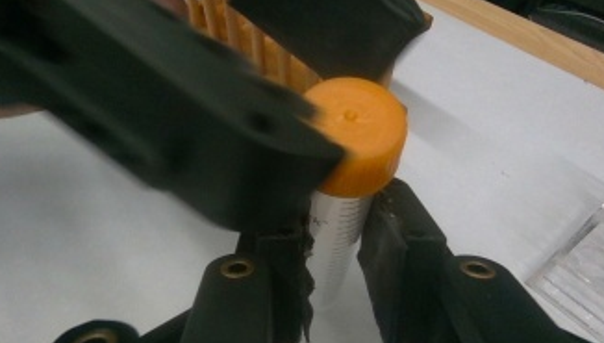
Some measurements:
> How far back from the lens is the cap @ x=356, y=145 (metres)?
It's roughly 0.071 m from the lens.
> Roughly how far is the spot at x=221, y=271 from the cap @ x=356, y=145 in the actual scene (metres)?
About 0.032 m, straight-line.
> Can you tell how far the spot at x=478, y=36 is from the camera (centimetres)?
The spot at x=478, y=36 sits about 39.4 cm away.
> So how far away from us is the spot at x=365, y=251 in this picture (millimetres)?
Maybe 96 mm.
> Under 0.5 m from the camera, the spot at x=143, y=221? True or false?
True.
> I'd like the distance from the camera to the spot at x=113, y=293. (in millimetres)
Depth: 213 mm.
